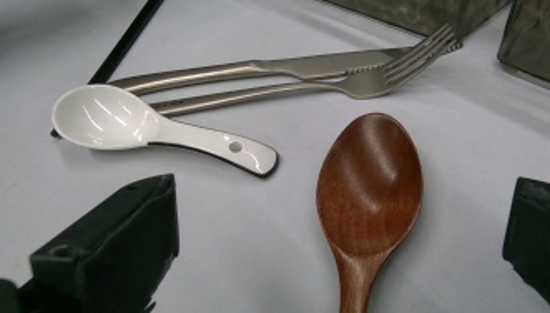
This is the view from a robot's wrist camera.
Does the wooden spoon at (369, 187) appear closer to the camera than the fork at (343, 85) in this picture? Yep
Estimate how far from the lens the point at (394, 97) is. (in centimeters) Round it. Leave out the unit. 19
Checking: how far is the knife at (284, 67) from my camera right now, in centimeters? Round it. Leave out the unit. 22
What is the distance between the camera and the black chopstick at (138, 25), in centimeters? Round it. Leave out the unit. 31
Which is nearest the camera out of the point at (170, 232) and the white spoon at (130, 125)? point at (170, 232)
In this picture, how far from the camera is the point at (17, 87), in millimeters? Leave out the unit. 290
